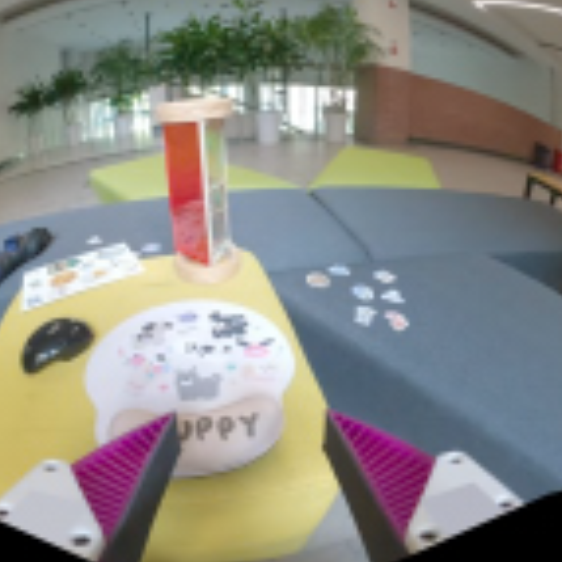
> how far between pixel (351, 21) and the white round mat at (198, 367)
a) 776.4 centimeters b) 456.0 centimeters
b)
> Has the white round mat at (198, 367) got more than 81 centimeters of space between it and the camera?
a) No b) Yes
a)
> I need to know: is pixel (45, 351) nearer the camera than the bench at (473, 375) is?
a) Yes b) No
a)
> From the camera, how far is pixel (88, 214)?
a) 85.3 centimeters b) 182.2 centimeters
a)
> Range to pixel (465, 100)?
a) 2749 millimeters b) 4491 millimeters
b)
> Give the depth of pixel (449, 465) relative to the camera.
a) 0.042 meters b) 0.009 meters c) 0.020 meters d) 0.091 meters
d)
